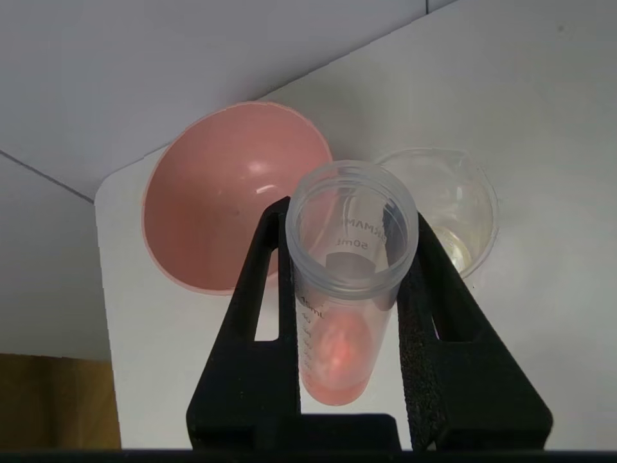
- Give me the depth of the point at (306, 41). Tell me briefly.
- The range from the camera to the point at (306, 41) is 383 millimeters.
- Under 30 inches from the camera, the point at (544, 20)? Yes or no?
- yes
